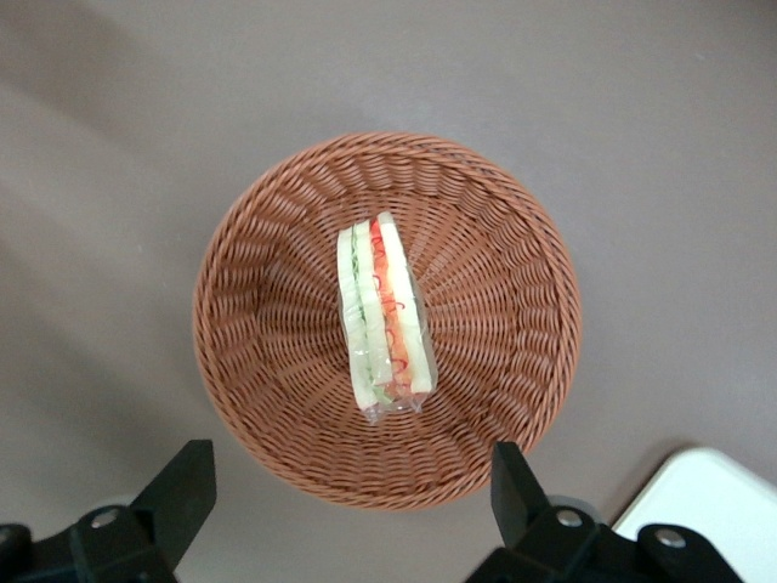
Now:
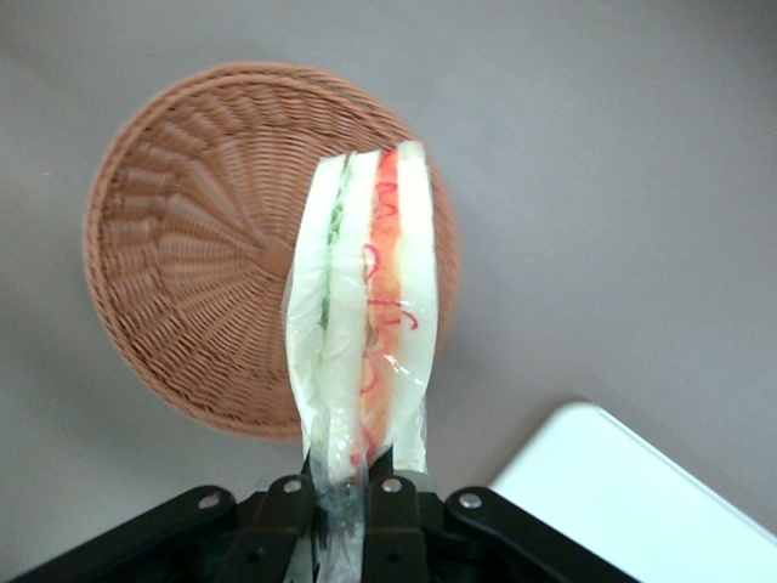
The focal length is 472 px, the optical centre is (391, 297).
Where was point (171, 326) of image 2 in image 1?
[275, 396]
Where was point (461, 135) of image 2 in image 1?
[562, 187]
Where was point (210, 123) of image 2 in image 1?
[315, 192]
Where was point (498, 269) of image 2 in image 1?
[603, 318]
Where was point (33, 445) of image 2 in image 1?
hidden
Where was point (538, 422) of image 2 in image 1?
[650, 469]
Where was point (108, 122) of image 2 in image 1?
[204, 194]
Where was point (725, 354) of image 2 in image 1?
out of view
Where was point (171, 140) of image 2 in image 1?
[278, 212]
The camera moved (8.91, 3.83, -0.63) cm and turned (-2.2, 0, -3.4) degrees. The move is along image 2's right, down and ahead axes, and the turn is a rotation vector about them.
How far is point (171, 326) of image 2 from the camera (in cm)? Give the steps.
Match in image 1: (275, 396)
Lens distortion: small
Corrected for the turn = (275, 396) rotated by (2.2, 0, 3.4) degrees = (271, 370)
Shift in x = 271 - 171 = 100 px
Pixels from centre = 271 - 391 = -120 px
Depth = (focal length * move right - pixels from centre * move ahead) / shift = (472 * 8.91 - (-120) * (-0.63)) / 100 = (4205.52 - 75.6) / 100 = 4129.92 / 100 = 41.3 cm
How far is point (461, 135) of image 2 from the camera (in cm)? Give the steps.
Match in image 1: (562, 187)
Lens distortion: small
Corrected for the turn = (562, 187) rotated by (2.2, 0, 3.4) degrees = (570, 178)
Shift in x = 570 - 461 = 109 px
Pixels from centre = 570 - 391 = 179 px
Depth = (focal length * move right - pixels from centre * move ahead) / shift = (472 * 8.91 - 179 * (-0.63)) / 109 = (4205.52 - (-112.77)) / 109 = 4318.29 / 109 = 39.6 cm
